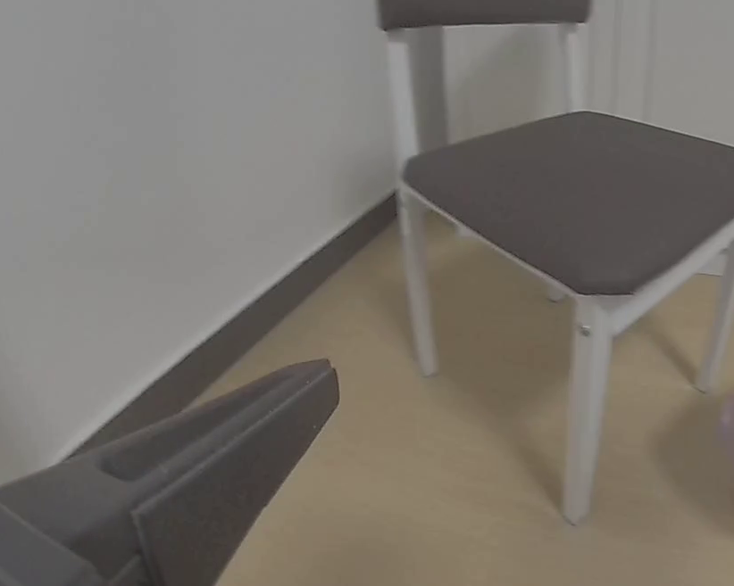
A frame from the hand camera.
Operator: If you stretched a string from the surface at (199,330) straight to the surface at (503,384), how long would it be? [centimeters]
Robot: It comes to 55.4 centimetres.
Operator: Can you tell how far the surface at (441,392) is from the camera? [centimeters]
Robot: 84.3 centimetres or so.
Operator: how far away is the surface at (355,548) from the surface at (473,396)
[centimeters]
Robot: Around 31.6 centimetres, point to point.
